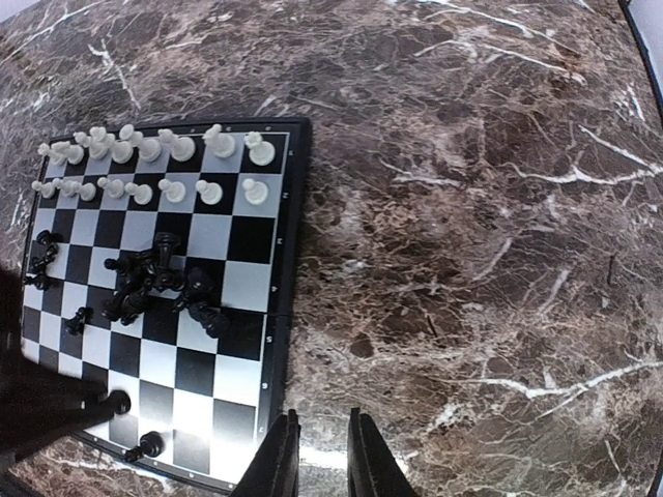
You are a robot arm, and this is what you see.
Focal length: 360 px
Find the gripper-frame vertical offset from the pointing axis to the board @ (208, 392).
99 millimetres down.
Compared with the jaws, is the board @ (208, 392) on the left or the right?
Left.
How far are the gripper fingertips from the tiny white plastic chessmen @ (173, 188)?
About 205 millimetres.
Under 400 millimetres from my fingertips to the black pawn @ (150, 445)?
Yep.
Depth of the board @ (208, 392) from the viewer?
About 224 millimetres.
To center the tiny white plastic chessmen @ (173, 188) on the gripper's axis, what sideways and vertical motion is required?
108 millimetres to the left / 23 millimetres up.
